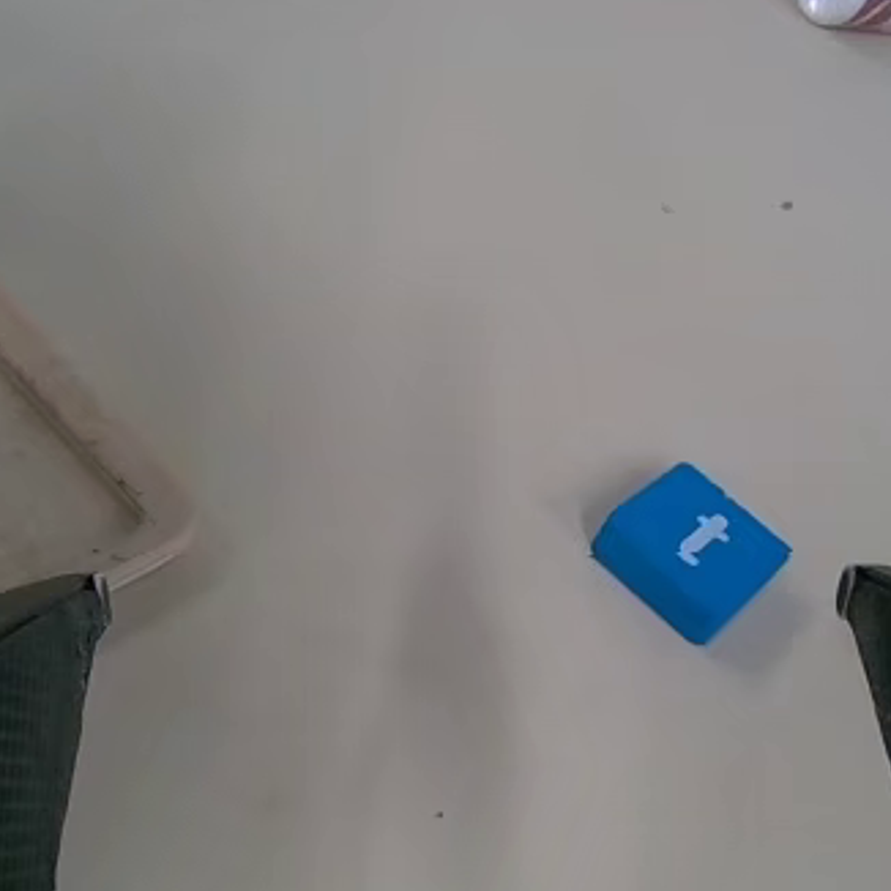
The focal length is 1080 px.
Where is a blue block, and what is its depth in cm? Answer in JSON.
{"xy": [695, 556], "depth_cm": 20.7}
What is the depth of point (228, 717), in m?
0.170
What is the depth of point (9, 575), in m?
0.179
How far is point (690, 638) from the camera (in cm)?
20.3
